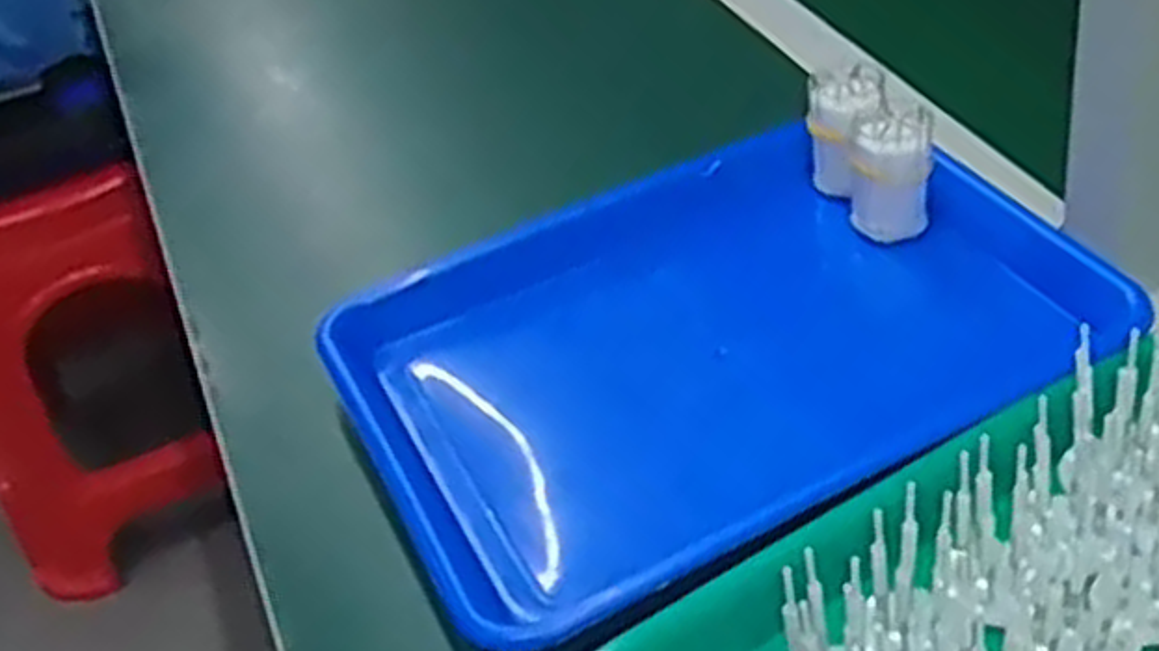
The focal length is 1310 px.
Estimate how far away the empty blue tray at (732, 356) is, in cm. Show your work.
Endpoints: (448, 624), (1135, 283)
Real span ~ 36.8 cm
Span in the image = sqrt((1135 - 448)**2 + (624 - 283)**2) = 767 px
Depth = focal length * real span / span in the image = 1310 * 36.8 / 767 = 62.9 cm
